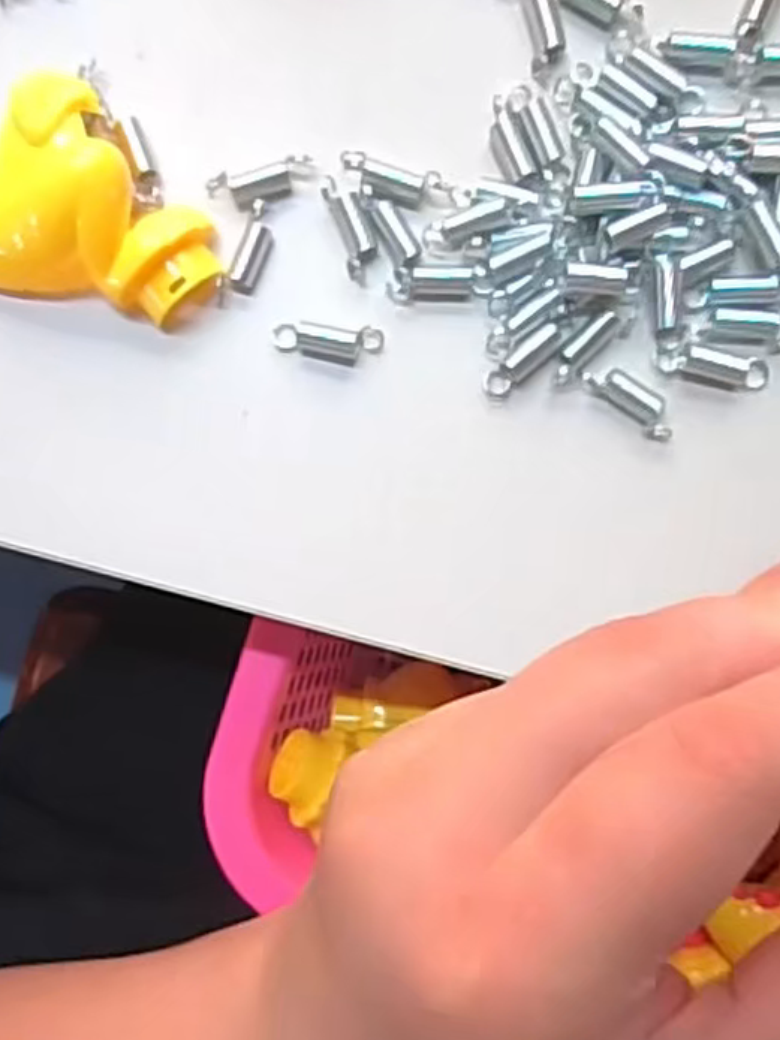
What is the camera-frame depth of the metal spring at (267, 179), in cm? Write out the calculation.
Edge pixels: (208, 194), (316, 166)
Actual size across the line of sight ≈ 2.9 cm
Size in the image = √((316 − 208)² + (194 − 166)²) = 112 px
Focal length ≈ 970 px
Distance = focal length × actual size / size in the image = 970 × 2.9 / 112 = 25.1 cm
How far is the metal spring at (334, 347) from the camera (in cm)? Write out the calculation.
Edge pixels: (272, 340), (382, 349)
Actual size across the line of sight ≈ 2.9 cm
Size in the image = √((382 − 272)² + (349 − 340)²) = 110 px
Distance = focal length × actual size / size in the image = 970 × 2.9 / 110 = 25.6 cm
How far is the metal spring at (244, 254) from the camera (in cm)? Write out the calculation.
Edge pixels: (264, 201), (228, 295)
Actual size across the line of sight ≈ 2.6 cm
Size in the image = √((264 − 228)² + (295 − 201)²) = 101 px
Distance = focal length × actual size / size in the image = 970 × 2.6 / 101 = 25.0 cm
